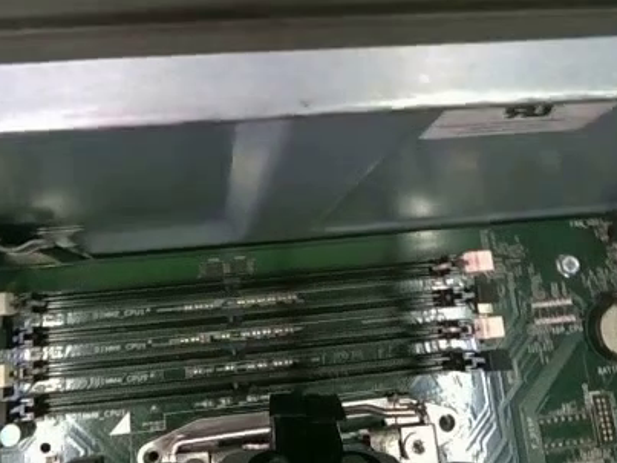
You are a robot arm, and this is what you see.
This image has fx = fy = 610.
Input: Is the separation between the spot at column 368, row 413 and the camera under 0.1 metres?
Output: no
Input: How much is the distance from the spot at column 359, row 175 to the spot at column 467, row 399 (metres)? Digits only.
Output: 0.109
Input: how far away is the spot at column 259, row 334 from the spot at column 383, row 201
Answer in metres. Digits only.
Output: 0.065
Input: The spot at column 383, row 201: less than 0.3 metres from camera?
Output: yes
